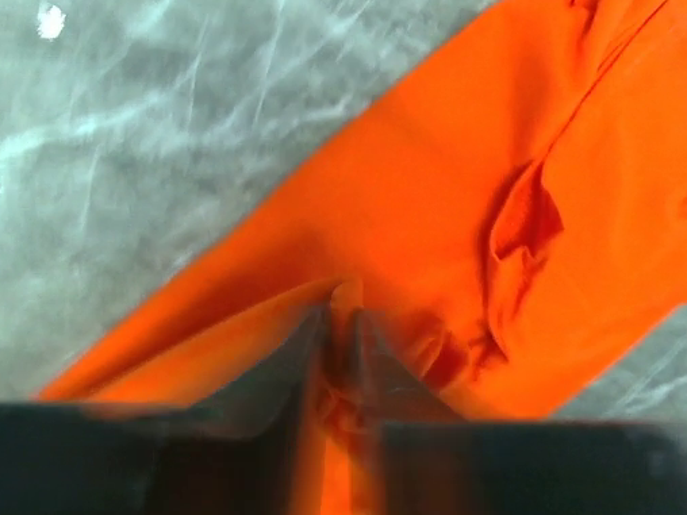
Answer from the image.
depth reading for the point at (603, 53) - 8.4 inches
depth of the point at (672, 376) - 14.2 inches
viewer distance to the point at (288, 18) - 7.1 inches
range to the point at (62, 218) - 7.1 inches
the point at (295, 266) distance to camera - 8.4 inches
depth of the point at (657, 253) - 10.6 inches
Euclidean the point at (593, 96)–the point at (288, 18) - 5.3 inches
